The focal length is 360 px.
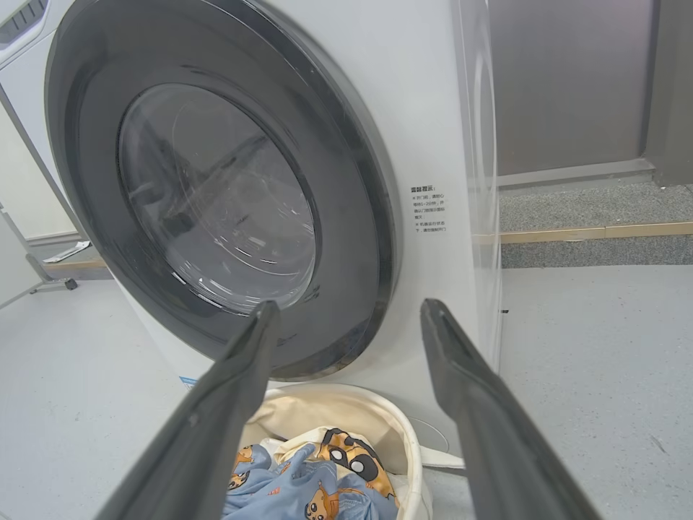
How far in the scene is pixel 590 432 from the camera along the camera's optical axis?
1.804 ft

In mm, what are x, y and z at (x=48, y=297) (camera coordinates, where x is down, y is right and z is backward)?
(191, -1525, -1787)

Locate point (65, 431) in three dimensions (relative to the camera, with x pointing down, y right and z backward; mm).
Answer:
(421, -690, -852)

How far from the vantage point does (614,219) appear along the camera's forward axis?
0.880 meters

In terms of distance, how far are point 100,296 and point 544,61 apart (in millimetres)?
1950

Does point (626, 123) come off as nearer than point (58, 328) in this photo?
Yes

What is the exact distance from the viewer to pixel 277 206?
43.7 centimetres

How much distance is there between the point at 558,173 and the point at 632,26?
0.417 m

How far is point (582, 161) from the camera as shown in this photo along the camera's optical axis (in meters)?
1.104

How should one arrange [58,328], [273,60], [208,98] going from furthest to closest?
1. [58,328]
2. [208,98]
3. [273,60]

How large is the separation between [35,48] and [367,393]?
0.607 meters

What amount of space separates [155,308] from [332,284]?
33.7 cm

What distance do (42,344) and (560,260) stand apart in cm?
178.3

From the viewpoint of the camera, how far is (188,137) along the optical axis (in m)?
0.441

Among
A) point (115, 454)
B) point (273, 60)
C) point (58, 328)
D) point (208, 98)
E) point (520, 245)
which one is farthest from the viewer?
point (58, 328)

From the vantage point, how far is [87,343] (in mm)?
1232

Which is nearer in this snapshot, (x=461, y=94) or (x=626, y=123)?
(x=461, y=94)

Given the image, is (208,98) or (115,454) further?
(115,454)

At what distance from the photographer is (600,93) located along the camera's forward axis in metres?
0.998

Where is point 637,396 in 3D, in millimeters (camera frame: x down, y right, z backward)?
(230, 491, -584)

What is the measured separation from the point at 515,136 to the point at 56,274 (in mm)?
2232

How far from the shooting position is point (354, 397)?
19.46 inches

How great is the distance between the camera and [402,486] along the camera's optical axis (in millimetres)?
459
